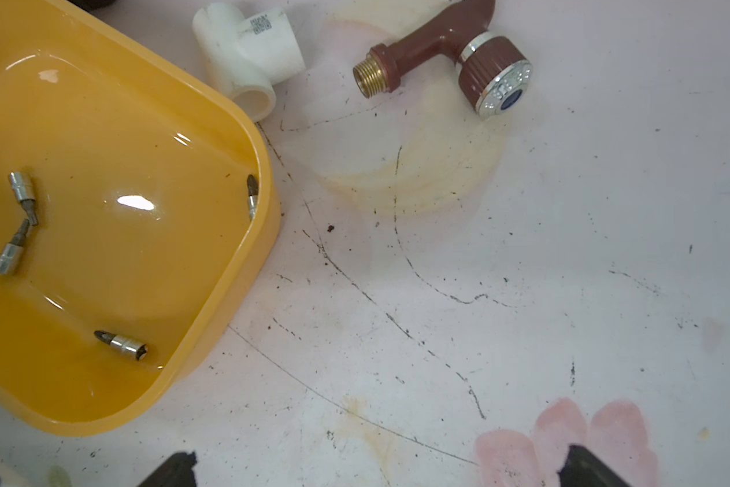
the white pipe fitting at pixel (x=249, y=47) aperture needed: 6 centimeters.
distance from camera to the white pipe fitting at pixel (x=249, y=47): 23 centimeters.
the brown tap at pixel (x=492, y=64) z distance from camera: 22 centimeters.
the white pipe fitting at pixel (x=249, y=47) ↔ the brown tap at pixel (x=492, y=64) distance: 14 centimeters.
